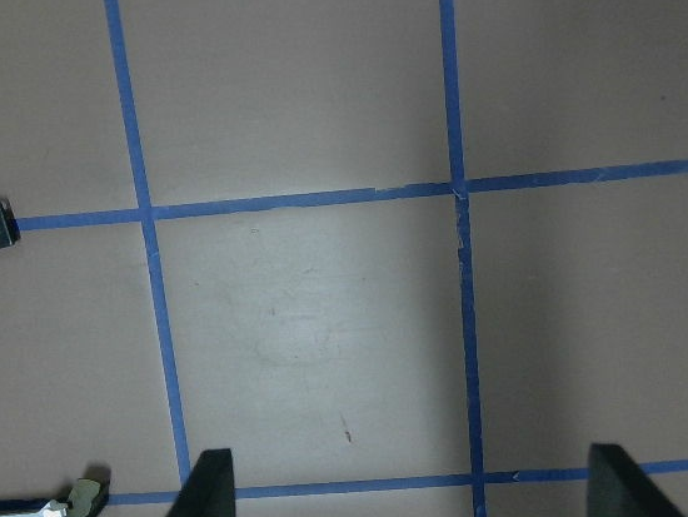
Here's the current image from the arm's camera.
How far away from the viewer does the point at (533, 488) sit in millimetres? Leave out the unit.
500
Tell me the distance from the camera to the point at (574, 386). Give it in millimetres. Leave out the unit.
469
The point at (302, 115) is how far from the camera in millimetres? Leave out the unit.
427
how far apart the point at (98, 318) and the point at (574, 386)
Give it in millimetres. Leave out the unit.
389
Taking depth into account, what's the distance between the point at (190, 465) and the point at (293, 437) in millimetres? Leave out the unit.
93
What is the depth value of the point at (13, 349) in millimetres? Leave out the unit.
493
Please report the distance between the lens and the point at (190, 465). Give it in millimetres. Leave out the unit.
509
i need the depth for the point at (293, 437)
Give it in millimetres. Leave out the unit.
496
